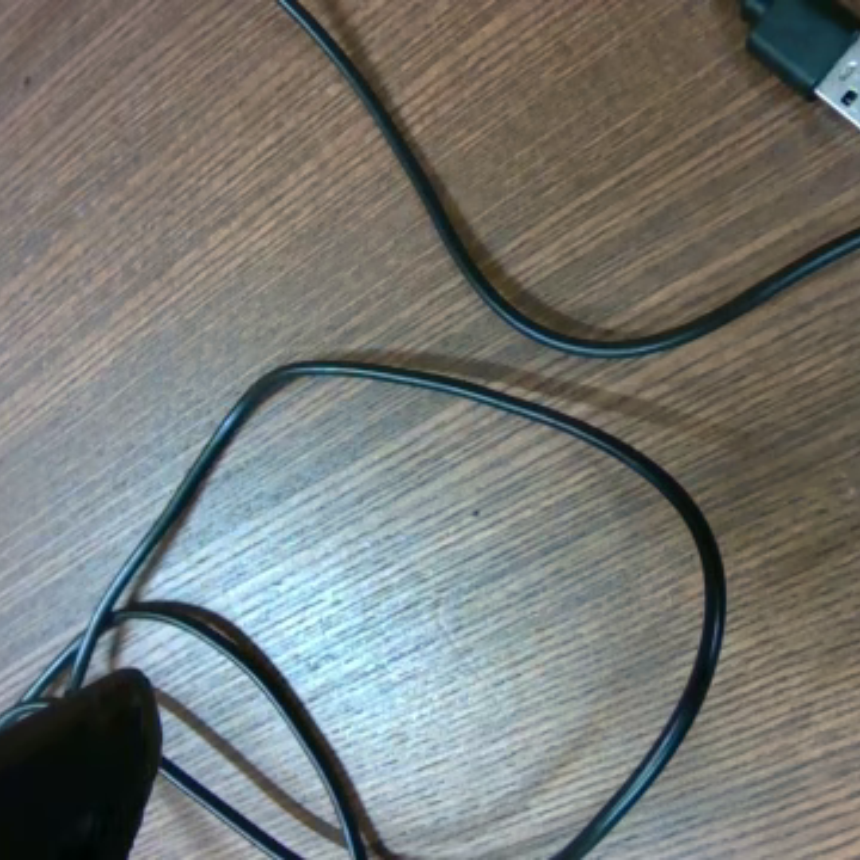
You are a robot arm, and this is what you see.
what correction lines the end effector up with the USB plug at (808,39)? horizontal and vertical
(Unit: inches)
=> 2 inches right and 3 inches up in the end effector's frame.
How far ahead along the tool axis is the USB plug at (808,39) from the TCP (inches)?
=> Still 3 inches.
